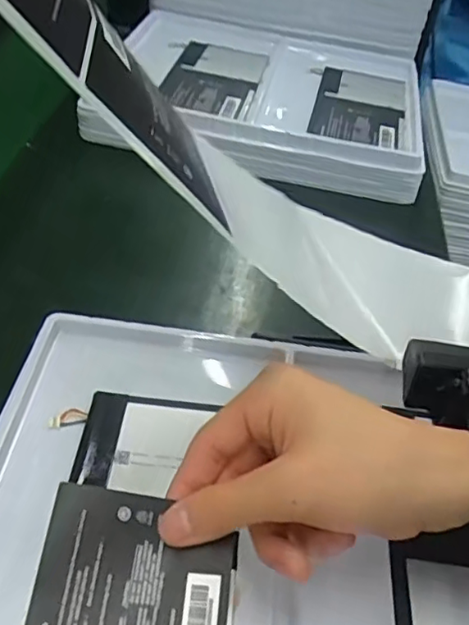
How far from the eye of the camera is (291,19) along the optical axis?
2.303 ft

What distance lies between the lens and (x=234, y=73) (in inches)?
25.05

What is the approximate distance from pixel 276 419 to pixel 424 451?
0.214ft

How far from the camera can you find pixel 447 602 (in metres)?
0.328

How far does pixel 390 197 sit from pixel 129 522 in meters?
0.403

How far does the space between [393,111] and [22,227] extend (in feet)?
1.278

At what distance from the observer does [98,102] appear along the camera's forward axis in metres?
0.182

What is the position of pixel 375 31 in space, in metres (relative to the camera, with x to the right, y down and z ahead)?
(0.164, -0.326, 0.697)

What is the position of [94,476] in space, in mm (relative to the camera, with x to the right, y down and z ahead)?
(-77, 91, 335)

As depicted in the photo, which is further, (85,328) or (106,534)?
(85,328)

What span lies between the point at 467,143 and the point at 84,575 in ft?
2.556

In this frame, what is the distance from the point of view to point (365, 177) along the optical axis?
0.549m

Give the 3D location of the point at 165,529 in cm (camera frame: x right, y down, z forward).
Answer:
(-3.0, 9.4, 26.4)

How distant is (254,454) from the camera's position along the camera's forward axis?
288 millimetres

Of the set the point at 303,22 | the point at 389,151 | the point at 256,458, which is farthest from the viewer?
the point at 303,22

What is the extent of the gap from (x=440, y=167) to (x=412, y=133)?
17.6cm

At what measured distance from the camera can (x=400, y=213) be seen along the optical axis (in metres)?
0.571

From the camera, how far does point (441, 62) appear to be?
3.569 ft

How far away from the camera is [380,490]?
0.248m

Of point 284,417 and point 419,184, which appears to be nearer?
point 284,417

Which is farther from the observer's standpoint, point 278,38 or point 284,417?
point 278,38

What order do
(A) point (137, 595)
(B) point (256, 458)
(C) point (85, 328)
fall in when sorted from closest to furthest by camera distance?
(A) point (137, 595), (B) point (256, 458), (C) point (85, 328)

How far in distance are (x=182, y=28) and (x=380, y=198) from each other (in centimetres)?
33.7
